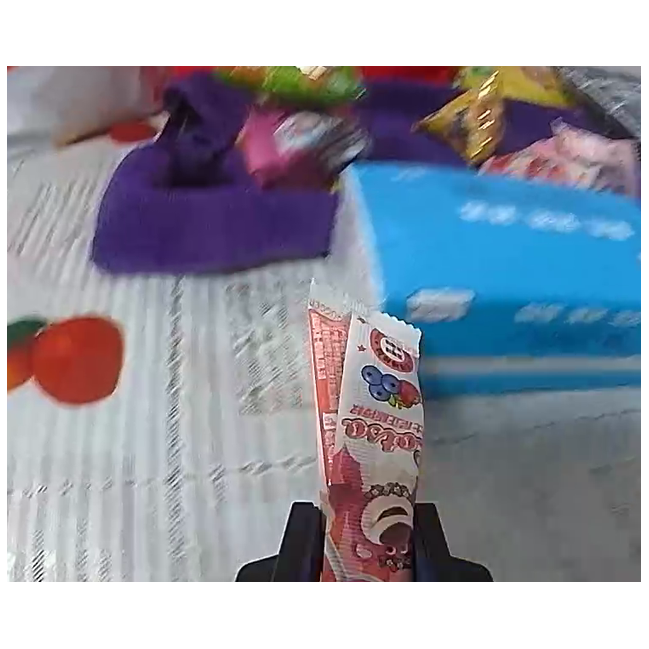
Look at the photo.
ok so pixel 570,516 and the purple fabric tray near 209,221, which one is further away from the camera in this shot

purple fabric tray near 209,221

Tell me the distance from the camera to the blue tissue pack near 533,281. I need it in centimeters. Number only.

16.5

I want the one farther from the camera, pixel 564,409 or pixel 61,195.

pixel 61,195

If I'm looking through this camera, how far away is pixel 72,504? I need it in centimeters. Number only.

15.2

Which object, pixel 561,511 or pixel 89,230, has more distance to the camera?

pixel 89,230

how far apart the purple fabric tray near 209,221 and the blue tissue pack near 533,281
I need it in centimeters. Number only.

13.8

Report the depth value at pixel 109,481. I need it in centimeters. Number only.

16.0

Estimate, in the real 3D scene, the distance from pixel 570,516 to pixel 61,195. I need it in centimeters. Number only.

32.1

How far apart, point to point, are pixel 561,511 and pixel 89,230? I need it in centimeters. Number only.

26.3

